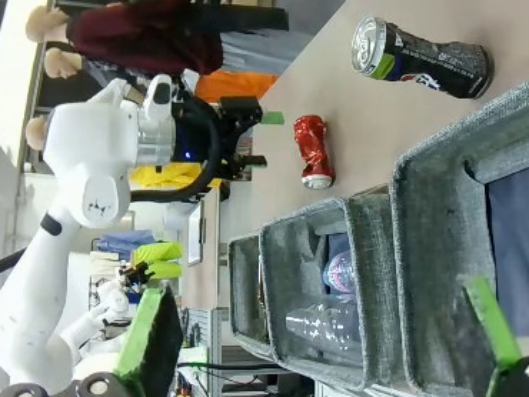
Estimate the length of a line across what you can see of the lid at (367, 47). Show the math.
Actual span ≈ 5.0 cm
Edge pixels: (364, 71), (371, 18)
Span in the image = √((371 - 364)² + (71 - 18)²) = 53 px
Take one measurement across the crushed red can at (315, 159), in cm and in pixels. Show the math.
Actual span ≈ 12.3 cm
Edge pixels: (308, 116), (320, 188)
Span in the image = √((320 - 308)² + (188 - 116)²) = 73 px
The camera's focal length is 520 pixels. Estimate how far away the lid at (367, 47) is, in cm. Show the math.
Distance from the camera = focal length × actual span / span in the image = 520 × 5.0 / 53 = 49.1 cm
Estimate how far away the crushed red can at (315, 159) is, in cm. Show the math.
Distance from the camera = focal length × actual span / span in the image = 520 × 12.3 / 73 = 87.6 cm
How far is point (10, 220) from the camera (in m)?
4.99
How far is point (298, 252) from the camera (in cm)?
81.7
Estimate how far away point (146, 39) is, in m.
2.04
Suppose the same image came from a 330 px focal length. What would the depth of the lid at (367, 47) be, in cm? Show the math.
Distance from the camera = focal length × actual span / span in the image = 330 × 5.0 / 53 = 31.1 cm
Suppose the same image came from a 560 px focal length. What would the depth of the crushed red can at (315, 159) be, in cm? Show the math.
Distance from the camera = focal length × actual span / span in the image = 560 × 12.3 / 73 = 94.4 cm
